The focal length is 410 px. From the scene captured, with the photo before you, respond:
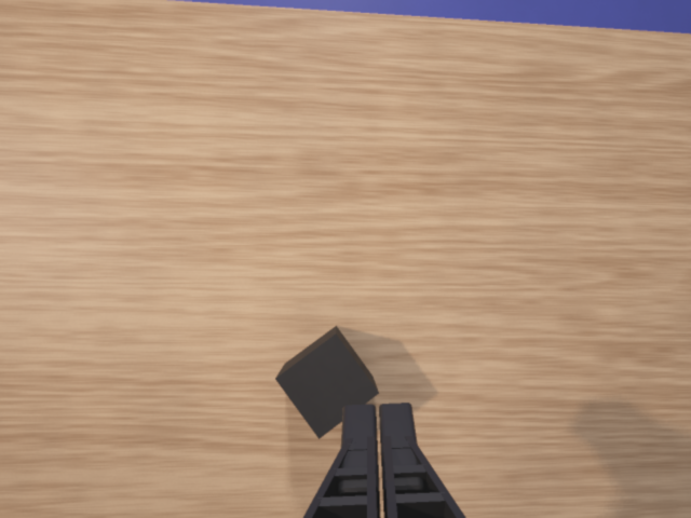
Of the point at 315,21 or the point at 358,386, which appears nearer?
the point at 358,386

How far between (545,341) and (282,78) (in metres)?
0.18

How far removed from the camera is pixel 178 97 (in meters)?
0.20

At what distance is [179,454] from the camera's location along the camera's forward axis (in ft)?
0.64

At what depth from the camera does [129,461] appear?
0.638 ft

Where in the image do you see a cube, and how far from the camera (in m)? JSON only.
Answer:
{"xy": [326, 381], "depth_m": 0.168}

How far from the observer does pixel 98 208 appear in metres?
0.20

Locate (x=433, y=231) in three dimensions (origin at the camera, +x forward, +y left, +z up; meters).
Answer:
(0.202, -0.044, 0.014)

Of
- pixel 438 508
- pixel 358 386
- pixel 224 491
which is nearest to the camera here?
pixel 438 508

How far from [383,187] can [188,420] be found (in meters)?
0.14

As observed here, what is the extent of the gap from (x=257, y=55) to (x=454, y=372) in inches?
7.23

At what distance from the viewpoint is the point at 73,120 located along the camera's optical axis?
0.662 ft

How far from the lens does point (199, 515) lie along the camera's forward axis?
19.4 cm

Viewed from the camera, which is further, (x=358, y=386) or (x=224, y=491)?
(x=224, y=491)

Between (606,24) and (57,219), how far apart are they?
29.3 cm

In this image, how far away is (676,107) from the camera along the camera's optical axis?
0.21 metres

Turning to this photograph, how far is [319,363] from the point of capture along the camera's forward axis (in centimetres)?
16.8

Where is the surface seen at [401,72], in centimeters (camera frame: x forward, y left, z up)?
(20.6, -2.9, 9.4)
